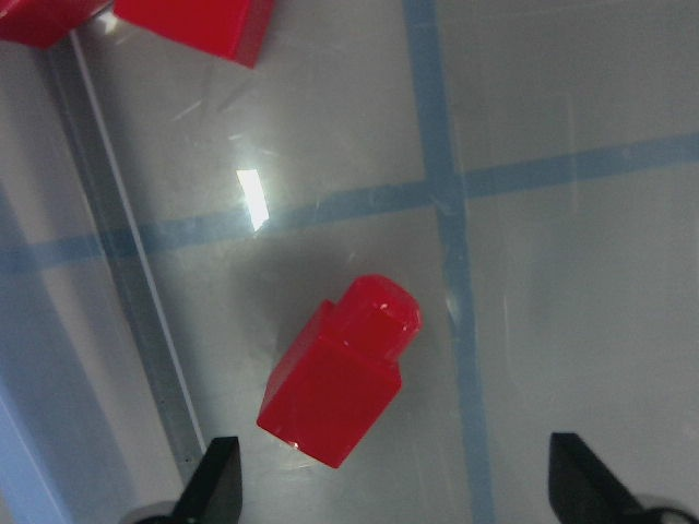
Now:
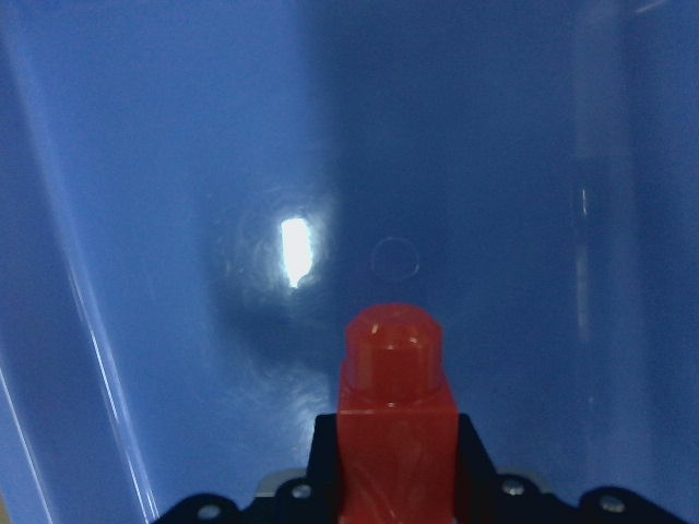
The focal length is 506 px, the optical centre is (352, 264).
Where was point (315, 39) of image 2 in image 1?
out of view
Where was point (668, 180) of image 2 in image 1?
out of view
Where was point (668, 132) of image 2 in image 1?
out of view
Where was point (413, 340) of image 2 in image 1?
moved
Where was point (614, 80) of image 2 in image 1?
out of view
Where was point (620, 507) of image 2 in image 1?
on the gripper
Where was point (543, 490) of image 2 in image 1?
on the gripper
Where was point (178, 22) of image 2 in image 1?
out of view
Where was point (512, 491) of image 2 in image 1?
on the gripper
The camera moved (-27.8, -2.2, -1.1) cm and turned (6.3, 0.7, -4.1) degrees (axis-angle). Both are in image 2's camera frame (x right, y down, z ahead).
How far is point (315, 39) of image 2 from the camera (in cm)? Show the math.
Match in image 1: out of view, so can't triangulate
Depth ≈ 16.2 cm
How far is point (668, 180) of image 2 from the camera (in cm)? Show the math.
Match in image 1: out of view, so can't triangulate
Depth ≈ 17.2 cm
